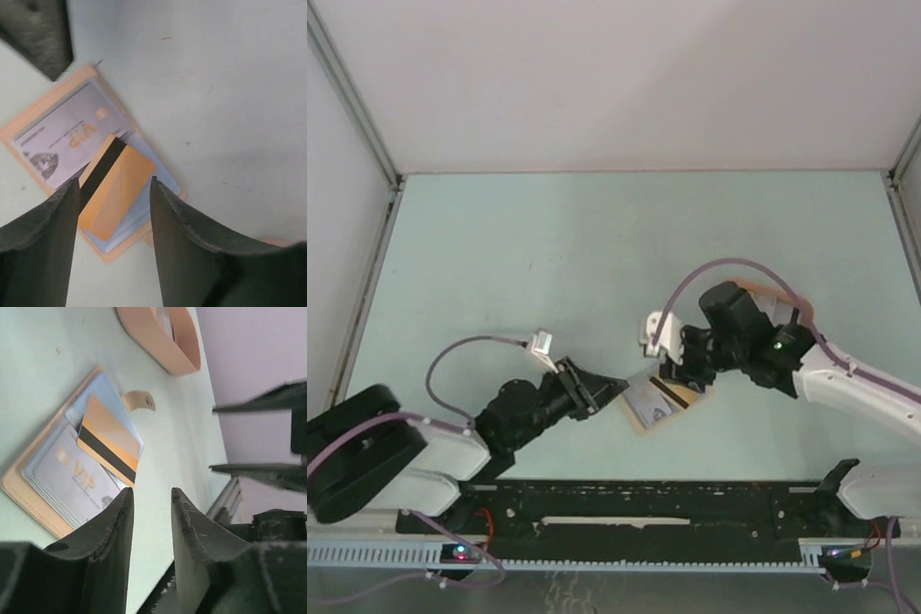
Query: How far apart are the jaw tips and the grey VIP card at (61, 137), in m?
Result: Approximately 0.109 m.
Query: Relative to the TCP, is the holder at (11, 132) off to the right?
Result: No.
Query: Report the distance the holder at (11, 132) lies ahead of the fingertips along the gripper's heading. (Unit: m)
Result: Approximately 0.085 m.
